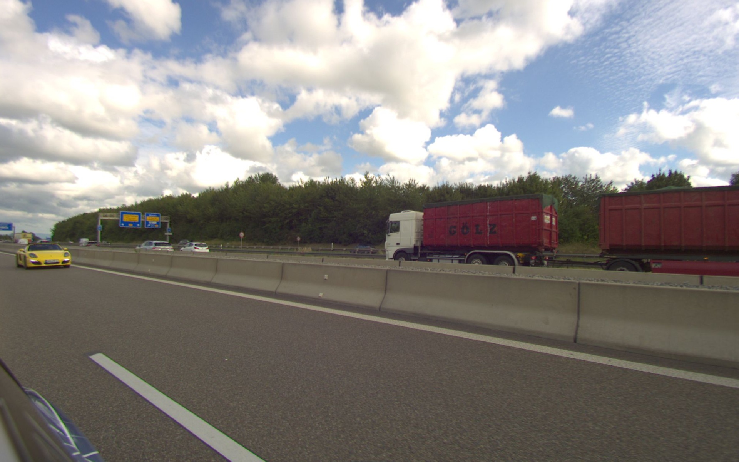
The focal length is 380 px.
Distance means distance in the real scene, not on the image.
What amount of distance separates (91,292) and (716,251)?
21278 millimetres

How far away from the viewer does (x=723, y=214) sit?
13816 millimetres

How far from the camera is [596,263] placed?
56.6ft

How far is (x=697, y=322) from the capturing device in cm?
454

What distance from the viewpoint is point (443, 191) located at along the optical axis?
56.0 metres

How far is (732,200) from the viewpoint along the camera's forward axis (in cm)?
1364

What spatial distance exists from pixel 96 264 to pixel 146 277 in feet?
25.7

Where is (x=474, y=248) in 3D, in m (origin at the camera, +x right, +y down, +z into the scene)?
(5.96, 1.00, 20.66)

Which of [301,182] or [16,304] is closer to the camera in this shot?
[16,304]

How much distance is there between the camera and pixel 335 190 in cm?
7386

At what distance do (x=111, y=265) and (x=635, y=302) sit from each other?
21507 millimetres

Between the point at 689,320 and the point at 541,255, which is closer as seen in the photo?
the point at 689,320

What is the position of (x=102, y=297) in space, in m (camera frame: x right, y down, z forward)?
(-6.73, 1.69, 9.89)

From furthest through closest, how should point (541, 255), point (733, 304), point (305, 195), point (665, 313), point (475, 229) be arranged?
1. point (305, 195)
2. point (475, 229)
3. point (541, 255)
4. point (665, 313)
5. point (733, 304)

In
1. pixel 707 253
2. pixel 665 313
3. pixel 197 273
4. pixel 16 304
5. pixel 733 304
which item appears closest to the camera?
pixel 733 304

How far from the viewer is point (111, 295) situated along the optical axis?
10.5m

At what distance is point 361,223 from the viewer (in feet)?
212

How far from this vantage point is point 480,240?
19.8m

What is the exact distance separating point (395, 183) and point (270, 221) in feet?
94.7

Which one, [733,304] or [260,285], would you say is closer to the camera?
[733,304]

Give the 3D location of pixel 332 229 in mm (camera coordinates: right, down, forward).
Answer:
(-5577, -5, 68733)

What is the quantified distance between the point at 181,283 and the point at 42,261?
45.4 ft

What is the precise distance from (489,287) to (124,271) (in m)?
17.3
